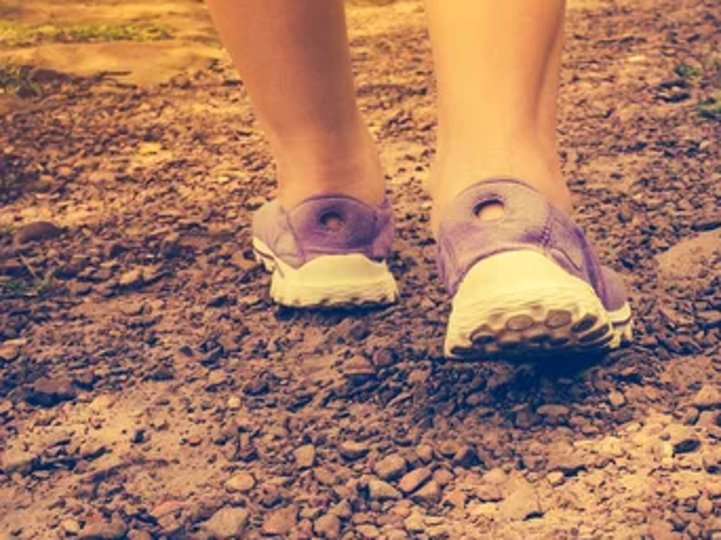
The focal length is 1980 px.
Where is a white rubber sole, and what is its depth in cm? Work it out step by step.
Position in the image: (530, 311)
Edge pixels: (452, 306), (629, 317)
Size in pixels = √((629 − 452)² + (317 − 306)²) = 177 px
True size ≈ 10.5 cm
Distance = focal length × true size ÷ size in pixels = 1980 × 10.5 ÷ 177 = 117.5 cm
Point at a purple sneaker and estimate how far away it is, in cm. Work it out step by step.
Position in the image: (523, 279)
Edge pixels: (443, 216), (614, 349)
Size in pixels = √((614 − 443)² + (349 − 216)²) = 217 px
True size ≈ 13.0 cm
Distance = focal length × true size ÷ size in pixels = 1980 × 13.0 ÷ 217 = 118.6 cm
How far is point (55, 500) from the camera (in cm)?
126.4
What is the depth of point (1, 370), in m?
1.454
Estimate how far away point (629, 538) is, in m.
1.165
